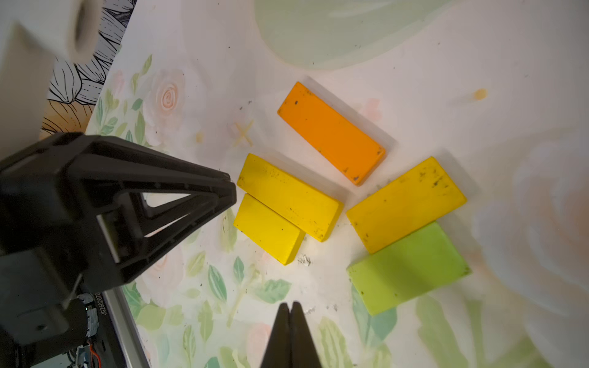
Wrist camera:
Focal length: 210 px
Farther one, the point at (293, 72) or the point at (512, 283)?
The point at (293, 72).
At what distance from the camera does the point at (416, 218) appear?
12.4 cm.
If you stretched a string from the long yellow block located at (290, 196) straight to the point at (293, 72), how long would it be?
10.3 cm.
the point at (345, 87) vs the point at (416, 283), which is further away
The point at (345, 87).
